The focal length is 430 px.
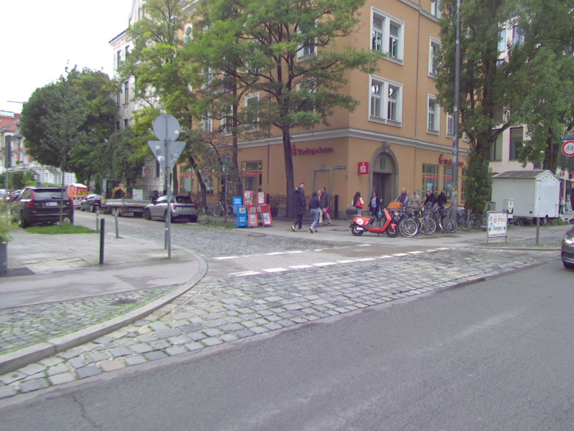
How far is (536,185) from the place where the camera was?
24.4m

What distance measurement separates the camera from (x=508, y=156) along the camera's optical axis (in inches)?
1727

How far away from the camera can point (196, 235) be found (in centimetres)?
1464

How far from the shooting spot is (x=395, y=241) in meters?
13.9

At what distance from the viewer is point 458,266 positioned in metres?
9.57

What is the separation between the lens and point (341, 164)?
79.9 ft

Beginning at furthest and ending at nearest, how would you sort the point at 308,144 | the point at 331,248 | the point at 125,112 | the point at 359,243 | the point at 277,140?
the point at 125,112 > the point at 277,140 > the point at 308,144 > the point at 359,243 > the point at 331,248

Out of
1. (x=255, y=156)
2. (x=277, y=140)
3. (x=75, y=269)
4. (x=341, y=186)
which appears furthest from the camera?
(x=255, y=156)

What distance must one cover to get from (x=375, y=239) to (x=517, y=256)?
432cm

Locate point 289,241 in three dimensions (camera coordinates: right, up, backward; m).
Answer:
(0.07, -0.78, -13.55)

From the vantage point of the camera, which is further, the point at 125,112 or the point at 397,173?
the point at 125,112

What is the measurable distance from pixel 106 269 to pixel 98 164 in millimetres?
38025

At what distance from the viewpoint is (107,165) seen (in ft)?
134

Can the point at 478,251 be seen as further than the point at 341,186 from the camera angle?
No

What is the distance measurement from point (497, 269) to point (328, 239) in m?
5.87

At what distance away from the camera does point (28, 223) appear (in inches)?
676

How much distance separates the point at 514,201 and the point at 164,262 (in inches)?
894

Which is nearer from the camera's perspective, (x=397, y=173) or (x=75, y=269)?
(x=75, y=269)

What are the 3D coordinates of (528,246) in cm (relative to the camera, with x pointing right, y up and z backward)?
(725, -88, -1343)

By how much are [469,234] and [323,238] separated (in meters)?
6.24

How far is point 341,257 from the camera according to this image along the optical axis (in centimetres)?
1015

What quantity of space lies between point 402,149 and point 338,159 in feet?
17.3

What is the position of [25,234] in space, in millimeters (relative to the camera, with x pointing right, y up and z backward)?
(-8555, -581, -13729)
